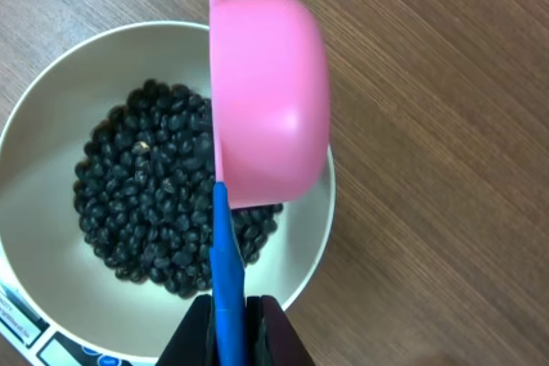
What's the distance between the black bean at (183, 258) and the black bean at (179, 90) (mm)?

around 103 millimeters

